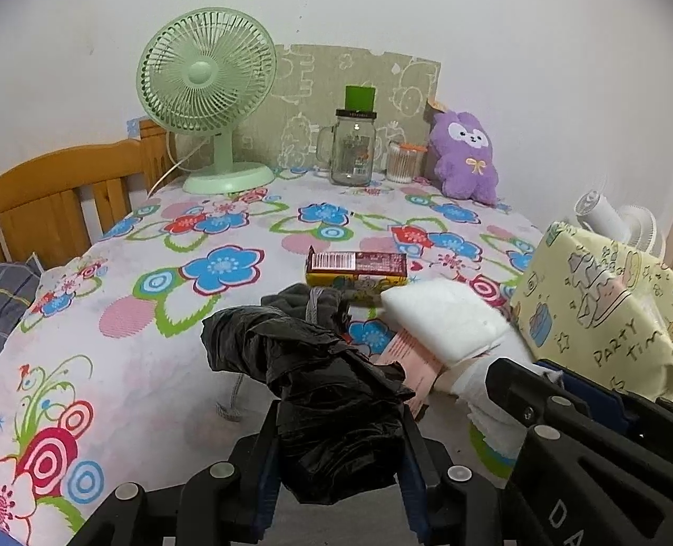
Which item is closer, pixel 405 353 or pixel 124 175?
pixel 405 353

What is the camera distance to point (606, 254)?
0.718 feet

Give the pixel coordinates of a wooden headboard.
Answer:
(54, 200)

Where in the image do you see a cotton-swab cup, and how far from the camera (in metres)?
[400, 161], 0.617 metres

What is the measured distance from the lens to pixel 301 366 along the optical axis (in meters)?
0.097

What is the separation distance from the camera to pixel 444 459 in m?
0.074

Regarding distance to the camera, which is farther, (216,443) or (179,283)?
(179,283)

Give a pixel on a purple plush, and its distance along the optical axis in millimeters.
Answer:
(467, 157), 568 millimeters

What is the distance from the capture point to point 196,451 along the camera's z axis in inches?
5.63

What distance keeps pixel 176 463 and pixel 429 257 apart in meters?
0.311

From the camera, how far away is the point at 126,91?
1.764ft

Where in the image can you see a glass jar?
(352,142)

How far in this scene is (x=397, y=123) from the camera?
0.655m

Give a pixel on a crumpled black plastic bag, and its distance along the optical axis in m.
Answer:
[324,380], 0.096 m

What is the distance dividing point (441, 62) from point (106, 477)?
0.817m

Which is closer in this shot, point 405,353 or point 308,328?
point 308,328

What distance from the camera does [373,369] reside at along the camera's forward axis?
0.103 m

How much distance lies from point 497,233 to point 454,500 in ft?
1.523

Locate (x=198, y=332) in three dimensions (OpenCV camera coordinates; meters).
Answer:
(-0.103, 0.042, 0.225)

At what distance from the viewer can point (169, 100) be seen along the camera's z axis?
39.2cm

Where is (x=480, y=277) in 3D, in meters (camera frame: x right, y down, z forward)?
(0.154, 0.001, 0.325)

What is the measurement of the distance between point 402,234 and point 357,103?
276 mm

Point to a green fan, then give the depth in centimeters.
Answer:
(207,95), 39.8 centimeters
